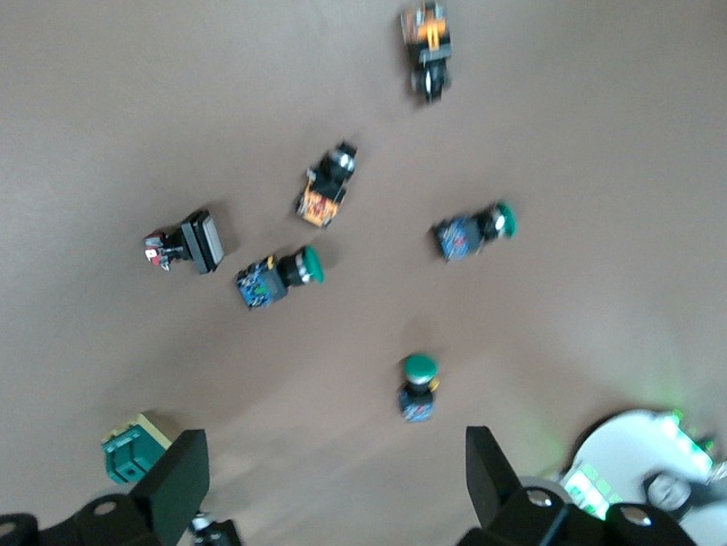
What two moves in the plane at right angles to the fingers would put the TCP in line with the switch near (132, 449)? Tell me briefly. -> It needs 22.2 cm left and 14.7 cm down.
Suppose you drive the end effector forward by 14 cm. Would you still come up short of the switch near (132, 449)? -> Yes.
